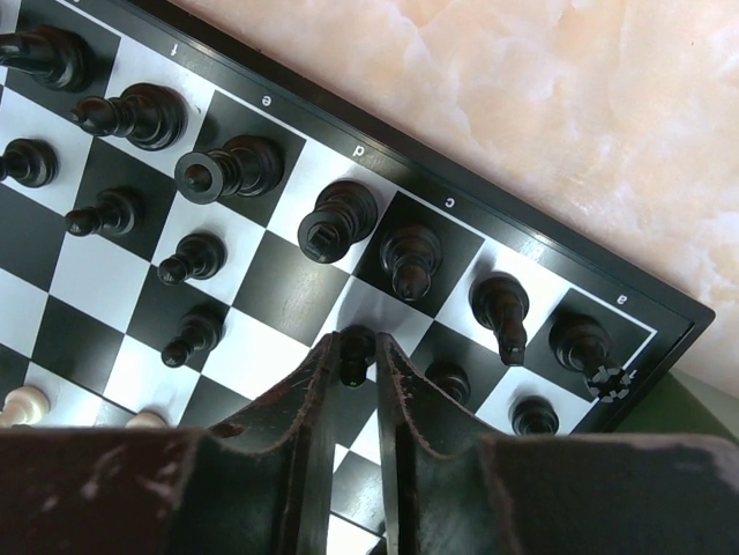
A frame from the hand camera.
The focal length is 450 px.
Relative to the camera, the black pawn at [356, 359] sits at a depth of one hundred forty-six millimetres.
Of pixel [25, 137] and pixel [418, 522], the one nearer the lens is pixel [418, 522].
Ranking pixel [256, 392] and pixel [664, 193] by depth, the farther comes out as pixel [256, 392].
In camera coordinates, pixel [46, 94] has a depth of one hundred forty-two millimetres.
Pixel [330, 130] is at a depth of one hundred thirty-six millimetres.
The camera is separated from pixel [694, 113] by one hundred thirty-nine millimetres.
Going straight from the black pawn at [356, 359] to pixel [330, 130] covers seventy-one millimetres.
